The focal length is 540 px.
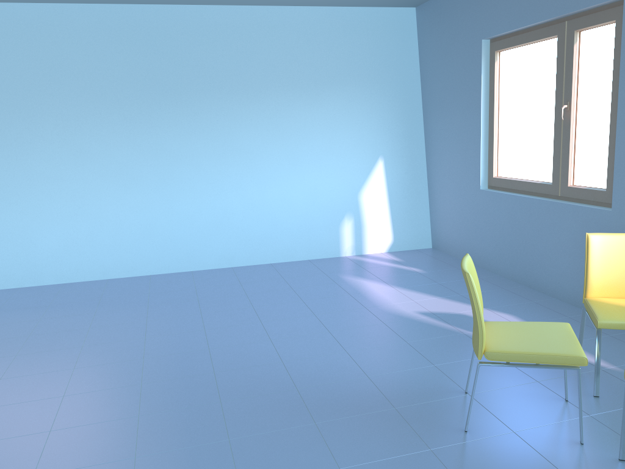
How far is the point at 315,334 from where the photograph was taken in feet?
11.5

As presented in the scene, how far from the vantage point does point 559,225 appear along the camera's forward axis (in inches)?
152

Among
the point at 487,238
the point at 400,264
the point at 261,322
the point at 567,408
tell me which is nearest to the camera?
the point at 567,408

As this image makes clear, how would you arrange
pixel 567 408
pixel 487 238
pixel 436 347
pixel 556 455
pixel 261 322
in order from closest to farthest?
pixel 556 455 → pixel 567 408 → pixel 436 347 → pixel 261 322 → pixel 487 238

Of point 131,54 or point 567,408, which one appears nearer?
point 567,408

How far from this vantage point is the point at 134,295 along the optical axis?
455 cm

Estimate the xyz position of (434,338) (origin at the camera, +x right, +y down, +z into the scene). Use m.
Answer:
(0.75, 0.64, 3.35)

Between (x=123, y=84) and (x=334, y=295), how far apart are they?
273cm

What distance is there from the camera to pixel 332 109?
17.9 ft

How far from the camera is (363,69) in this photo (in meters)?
5.52

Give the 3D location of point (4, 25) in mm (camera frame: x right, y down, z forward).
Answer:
(-2662, -1802, 4678)

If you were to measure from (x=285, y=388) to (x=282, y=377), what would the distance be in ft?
0.45

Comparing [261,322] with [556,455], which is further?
[261,322]

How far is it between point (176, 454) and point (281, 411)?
1.72 feet

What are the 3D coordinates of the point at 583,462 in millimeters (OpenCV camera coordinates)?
(1037, 873, 2073)

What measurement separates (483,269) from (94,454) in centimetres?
362

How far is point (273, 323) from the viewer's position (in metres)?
3.74

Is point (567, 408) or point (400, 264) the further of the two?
point (400, 264)

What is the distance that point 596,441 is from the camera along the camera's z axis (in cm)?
220

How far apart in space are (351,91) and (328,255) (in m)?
1.69

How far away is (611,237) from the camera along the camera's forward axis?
2.81m

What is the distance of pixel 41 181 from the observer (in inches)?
192

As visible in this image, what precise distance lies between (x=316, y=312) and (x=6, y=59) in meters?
3.49
